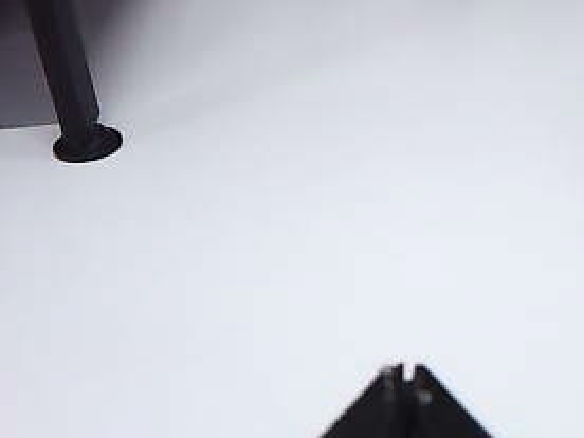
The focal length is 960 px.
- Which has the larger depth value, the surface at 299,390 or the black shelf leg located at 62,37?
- the black shelf leg located at 62,37
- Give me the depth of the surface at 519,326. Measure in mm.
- 301 millimeters
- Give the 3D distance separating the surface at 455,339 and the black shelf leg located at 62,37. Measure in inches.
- 8.1 inches
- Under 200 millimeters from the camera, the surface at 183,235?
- no
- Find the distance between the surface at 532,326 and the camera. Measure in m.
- 0.300 meters
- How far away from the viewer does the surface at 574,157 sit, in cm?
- 38.3 centimeters
